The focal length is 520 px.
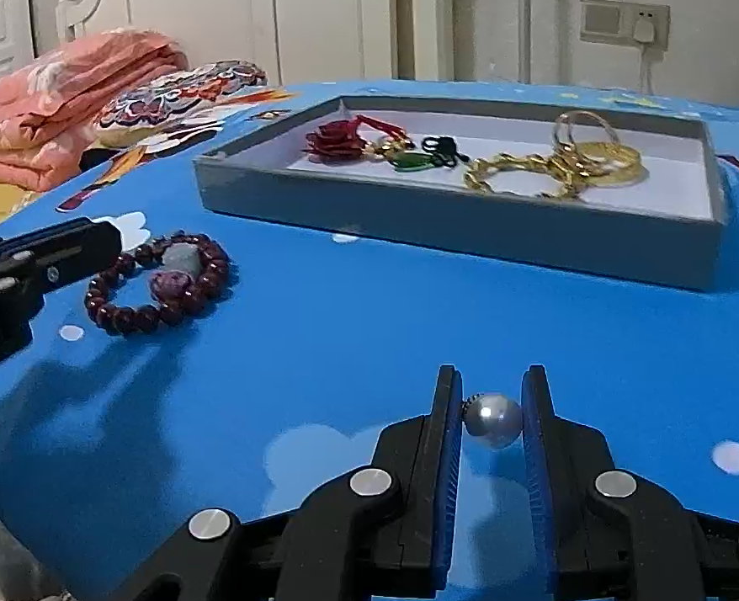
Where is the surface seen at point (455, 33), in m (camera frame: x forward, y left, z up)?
(0.969, -0.160, 0.554)

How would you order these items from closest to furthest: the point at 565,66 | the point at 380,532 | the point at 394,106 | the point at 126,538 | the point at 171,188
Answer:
1. the point at 380,532
2. the point at 126,538
3. the point at 171,188
4. the point at 394,106
5. the point at 565,66

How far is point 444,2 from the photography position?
0.909 metres

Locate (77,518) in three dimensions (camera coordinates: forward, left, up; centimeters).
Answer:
(13.7, 9.7, -6.9)

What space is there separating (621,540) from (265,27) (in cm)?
131.8

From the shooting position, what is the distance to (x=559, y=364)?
16.6cm

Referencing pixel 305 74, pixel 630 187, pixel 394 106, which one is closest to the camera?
pixel 630 187

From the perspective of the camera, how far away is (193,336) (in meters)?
0.210

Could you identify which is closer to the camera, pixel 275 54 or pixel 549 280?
pixel 549 280

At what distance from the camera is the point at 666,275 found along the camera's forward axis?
0.187 m

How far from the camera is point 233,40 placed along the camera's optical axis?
1.207 meters

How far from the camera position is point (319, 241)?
26.5 centimetres

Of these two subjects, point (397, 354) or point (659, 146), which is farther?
point (659, 146)

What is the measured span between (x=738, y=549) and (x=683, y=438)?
0.085m

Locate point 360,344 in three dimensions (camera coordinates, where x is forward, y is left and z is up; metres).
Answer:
(0.192, 0.003, -0.016)

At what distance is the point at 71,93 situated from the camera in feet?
3.368

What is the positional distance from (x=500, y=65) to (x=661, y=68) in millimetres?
332

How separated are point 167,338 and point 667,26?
0.983m

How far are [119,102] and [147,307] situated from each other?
86.8cm

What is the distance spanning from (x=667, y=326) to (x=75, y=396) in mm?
234

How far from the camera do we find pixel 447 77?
3.258ft

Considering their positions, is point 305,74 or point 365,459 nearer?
point 365,459

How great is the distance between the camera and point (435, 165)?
1.064 ft
